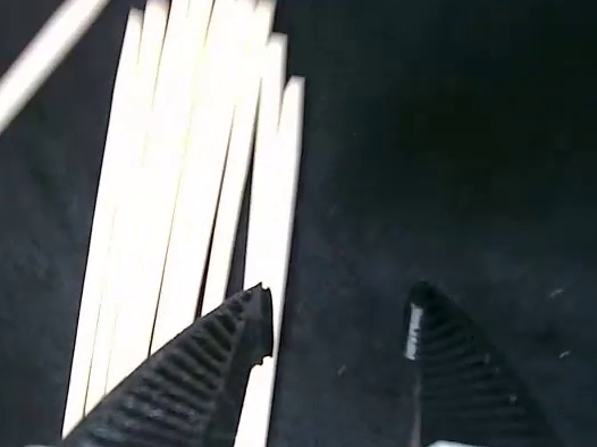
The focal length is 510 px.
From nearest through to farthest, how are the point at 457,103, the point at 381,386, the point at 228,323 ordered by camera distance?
the point at 228,323 < the point at 457,103 < the point at 381,386

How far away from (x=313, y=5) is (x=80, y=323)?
11.9 cm

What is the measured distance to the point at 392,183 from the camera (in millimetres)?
144

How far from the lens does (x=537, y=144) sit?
0.137 meters

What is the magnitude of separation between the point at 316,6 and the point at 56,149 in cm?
8.4

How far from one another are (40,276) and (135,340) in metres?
0.036

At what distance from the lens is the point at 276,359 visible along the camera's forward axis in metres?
0.164

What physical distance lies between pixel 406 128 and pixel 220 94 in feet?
0.168

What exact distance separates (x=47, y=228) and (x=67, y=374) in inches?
2.02

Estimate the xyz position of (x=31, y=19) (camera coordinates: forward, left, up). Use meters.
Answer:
(0.141, 0.072, 0.055)

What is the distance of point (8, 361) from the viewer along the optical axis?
0.565 ft

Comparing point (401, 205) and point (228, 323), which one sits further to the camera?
point (401, 205)

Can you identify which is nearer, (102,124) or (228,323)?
(228,323)

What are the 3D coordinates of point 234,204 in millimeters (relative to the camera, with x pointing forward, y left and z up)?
(149, 19, 5)

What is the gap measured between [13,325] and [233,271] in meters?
0.076

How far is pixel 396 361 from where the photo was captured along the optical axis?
0.525 ft

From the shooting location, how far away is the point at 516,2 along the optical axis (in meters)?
0.129

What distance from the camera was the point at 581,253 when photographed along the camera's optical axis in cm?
14.4

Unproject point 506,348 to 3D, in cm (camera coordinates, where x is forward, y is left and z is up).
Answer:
(15.5, -6.3, -3.8)

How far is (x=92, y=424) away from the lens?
3.40 inches

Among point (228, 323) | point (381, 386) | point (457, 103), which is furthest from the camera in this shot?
point (381, 386)

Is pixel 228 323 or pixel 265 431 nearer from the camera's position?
pixel 228 323

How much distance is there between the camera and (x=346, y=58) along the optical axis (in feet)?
0.450
